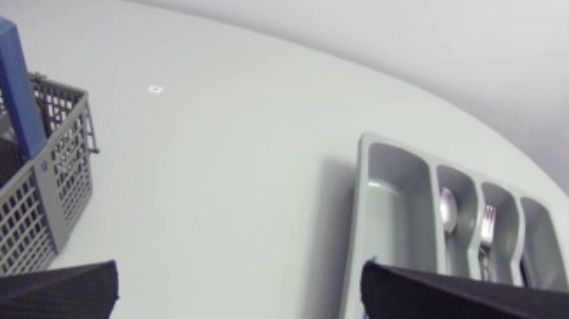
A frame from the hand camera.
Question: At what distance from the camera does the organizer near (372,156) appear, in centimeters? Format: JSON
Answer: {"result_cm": 44.1}

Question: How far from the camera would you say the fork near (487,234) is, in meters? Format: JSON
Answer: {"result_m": 0.435}

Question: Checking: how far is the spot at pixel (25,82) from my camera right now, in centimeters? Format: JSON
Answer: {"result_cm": 19.0}

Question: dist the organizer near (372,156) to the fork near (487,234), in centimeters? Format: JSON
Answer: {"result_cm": 17.7}

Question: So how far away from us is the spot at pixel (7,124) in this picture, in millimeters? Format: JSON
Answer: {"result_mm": 262}

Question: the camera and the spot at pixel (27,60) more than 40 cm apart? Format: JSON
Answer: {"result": true}

